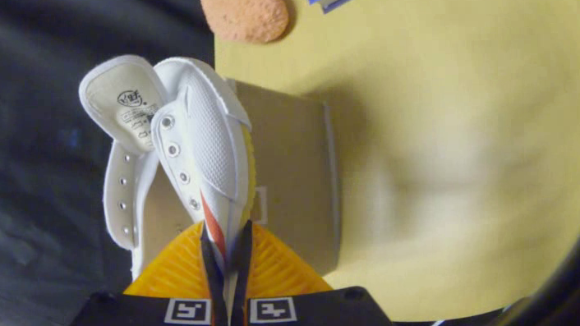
How far off is the surface at (340, 285) from whoever took this picture? -> 34 cm
Give me the depth of the brown cardboard storage box at (300, 178). -> 29 cm
camera to the surface at (438, 52) distance pls -> 25 cm
Check: the yellow table at (460, 145) nearer than 10 cm to camera? -> no
Tell me: the surface at (410, 188) or the surface at (298, 25), which is nearer the camera? -> the surface at (410, 188)
Depth to the surface at (404, 171), please. -> 30 cm
I'm wondering how far the brown cardboard storage box at (300, 178) is from the yellow table at (460, 145). -> 18 cm
